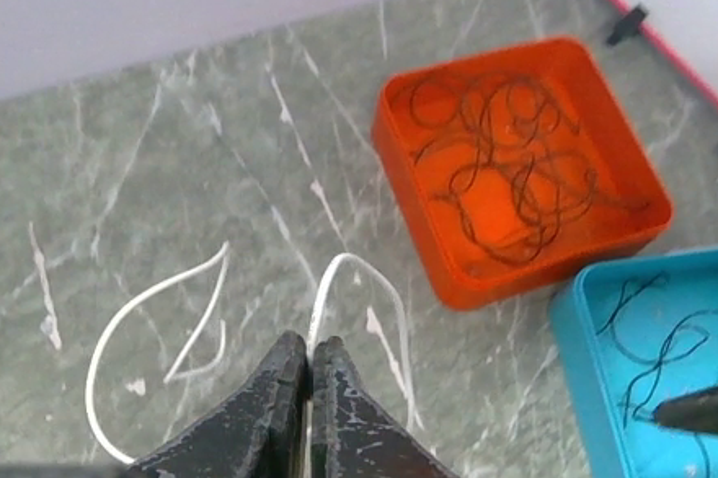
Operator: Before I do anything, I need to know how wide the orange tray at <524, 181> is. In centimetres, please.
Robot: Around 19.6 cm across.
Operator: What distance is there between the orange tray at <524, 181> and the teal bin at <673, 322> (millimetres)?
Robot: 162 mm
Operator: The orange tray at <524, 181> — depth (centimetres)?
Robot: 58.8 cm or so.
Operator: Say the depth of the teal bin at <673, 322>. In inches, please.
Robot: The depth is 21.8 in.
